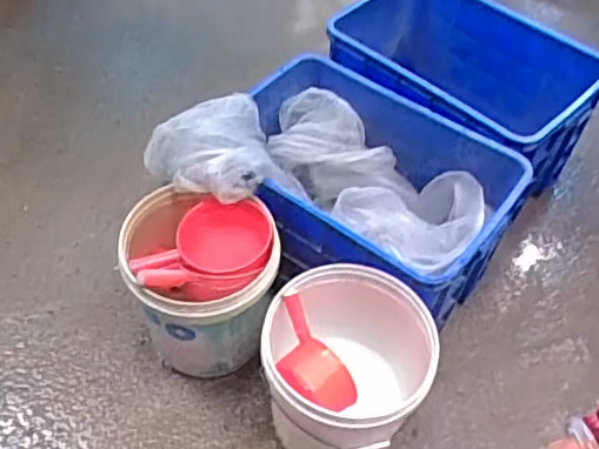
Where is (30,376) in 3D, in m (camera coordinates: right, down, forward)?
(-0.612, 0.346, 1.470)

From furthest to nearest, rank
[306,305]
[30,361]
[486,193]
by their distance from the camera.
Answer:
[486,193], [30,361], [306,305]

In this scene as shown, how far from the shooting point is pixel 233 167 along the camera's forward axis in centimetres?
137.5

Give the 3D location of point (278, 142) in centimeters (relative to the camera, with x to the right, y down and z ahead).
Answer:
(-5.2, -19.8, 159.9)

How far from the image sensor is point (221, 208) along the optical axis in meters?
1.40

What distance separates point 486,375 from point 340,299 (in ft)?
1.66

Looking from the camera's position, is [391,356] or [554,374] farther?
[554,374]

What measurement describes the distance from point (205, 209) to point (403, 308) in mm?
462

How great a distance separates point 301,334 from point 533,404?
636 mm

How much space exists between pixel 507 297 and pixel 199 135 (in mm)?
911

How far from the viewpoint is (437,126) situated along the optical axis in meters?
1.69

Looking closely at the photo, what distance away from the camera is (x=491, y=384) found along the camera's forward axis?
5.149 ft

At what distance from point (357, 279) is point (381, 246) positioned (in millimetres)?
132

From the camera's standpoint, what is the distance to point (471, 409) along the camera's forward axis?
1.53 meters

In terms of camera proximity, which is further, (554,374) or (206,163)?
(554,374)

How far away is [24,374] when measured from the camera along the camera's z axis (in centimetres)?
147.1

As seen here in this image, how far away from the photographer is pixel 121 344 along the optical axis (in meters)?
1.54

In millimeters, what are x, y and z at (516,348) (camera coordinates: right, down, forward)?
(528, 303, 1652)

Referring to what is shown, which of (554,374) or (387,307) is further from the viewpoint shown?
(554,374)

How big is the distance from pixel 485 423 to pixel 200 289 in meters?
0.73

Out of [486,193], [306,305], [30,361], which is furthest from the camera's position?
[486,193]

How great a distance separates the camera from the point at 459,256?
4.464 feet

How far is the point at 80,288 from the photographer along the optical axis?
1.65 m
